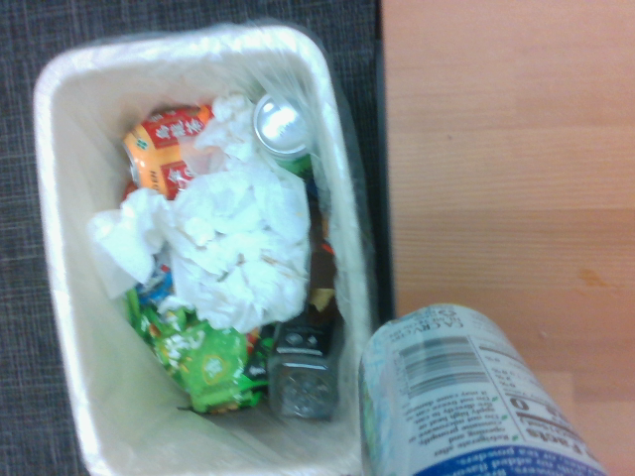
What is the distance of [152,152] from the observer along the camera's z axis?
0.51m

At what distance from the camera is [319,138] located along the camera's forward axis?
16.55 inches

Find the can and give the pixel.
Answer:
[455, 398]

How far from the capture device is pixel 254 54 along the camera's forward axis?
410 mm

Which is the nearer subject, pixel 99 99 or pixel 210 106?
pixel 99 99

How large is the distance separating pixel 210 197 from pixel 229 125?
0.06 meters

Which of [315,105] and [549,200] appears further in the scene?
[315,105]

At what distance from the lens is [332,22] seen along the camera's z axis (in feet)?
3.18

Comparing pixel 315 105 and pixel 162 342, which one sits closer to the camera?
pixel 315 105

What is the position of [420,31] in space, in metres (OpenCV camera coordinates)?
(0.056, -0.113, 0.330)

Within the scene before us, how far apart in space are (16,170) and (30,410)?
40.5 centimetres

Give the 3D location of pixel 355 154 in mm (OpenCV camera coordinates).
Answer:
(26, -58, 413)

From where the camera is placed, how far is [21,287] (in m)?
1.02

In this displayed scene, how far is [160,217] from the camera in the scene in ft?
1.58

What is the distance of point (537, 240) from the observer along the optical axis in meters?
0.33

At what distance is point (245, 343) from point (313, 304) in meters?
0.07

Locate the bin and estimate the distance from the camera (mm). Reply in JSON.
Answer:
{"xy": [60, 248], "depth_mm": 429}

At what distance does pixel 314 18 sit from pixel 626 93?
727 millimetres

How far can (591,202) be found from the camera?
32.8cm
